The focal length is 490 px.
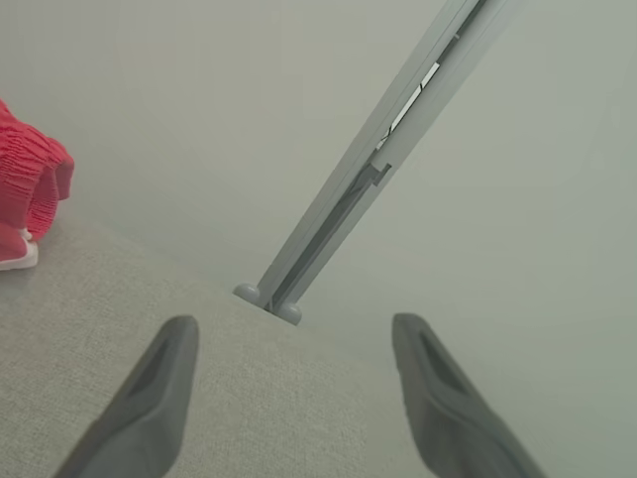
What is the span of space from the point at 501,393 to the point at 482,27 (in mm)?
572

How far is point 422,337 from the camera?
9.3cm

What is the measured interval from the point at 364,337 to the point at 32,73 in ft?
1.921

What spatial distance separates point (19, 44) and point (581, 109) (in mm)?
688

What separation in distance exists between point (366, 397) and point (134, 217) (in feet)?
1.421

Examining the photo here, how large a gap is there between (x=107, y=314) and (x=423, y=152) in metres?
0.471

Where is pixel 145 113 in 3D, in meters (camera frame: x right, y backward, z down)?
(-0.218, -0.611, -0.157)

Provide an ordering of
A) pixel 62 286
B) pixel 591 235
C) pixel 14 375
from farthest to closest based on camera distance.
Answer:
1. pixel 591 235
2. pixel 62 286
3. pixel 14 375

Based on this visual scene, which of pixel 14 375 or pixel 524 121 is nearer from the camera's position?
pixel 14 375

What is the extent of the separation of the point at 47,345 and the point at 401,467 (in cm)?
24.9

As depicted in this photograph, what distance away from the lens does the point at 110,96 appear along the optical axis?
0.601 meters

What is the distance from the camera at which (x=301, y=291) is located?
2.429 ft

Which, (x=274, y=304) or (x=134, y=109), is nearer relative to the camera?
(x=134, y=109)

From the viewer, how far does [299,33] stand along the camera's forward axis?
573 millimetres

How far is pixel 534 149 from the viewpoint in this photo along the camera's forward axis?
64.9 cm

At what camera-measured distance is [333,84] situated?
60.1 cm

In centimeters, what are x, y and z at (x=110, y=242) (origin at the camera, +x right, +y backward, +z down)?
(-16.4, -37.9, 0.2)

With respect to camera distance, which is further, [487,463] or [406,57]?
[406,57]

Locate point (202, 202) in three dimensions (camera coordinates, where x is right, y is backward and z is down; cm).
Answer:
(-16.0, -66.7, -5.0)

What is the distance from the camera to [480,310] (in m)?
0.756

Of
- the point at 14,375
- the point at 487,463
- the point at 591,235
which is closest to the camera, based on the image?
the point at 487,463

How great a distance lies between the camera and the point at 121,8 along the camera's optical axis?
0.554m

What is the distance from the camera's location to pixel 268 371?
1.149 ft
